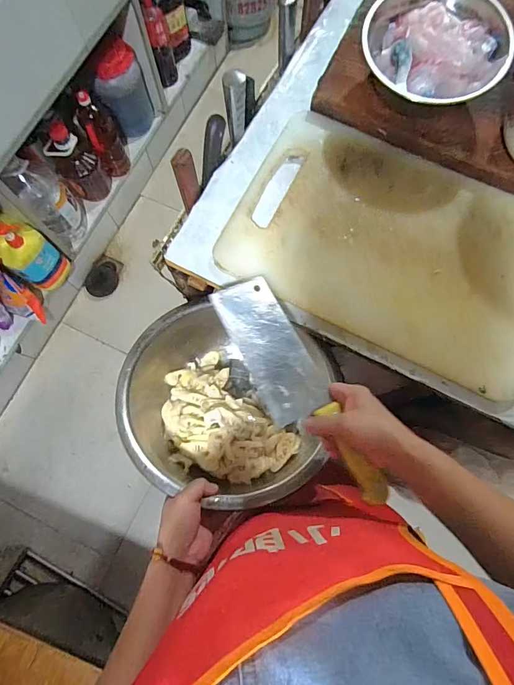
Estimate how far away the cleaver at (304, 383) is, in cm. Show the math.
Edges: (242, 281), (376, 505)
Real size ≈ 29.3 cm
Size in pixels = sqrt((376 - 242)^2 + (505 - 281)^2) = 261 px
Focal length ≈ 370 px
Depth = focal length * real size / size in pixels = 370 * 29.3 / 261 = 41.5 cm
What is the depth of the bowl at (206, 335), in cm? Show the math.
Edges: (117, 380), (341, 378)
Real size ≈ 32.3 cm
Size in pixels = sqrt((341 - 117)^2 + (380 - 378)^2) = 224 px
Depth = focal length * real size / size in pixels = 370 * 32.3 / 224 = 53.4 cm
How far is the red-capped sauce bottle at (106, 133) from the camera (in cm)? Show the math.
Edges: (79, 90), (124, 175)
Real size ≈ 33.1 cm
Size in pixels = sqrt((124 - 79)^2 + (175 - 90)^2) = 96 px
Depth = focal length * real size / size in pixels = 370 * 33.1 / 96 = 127.6 cm
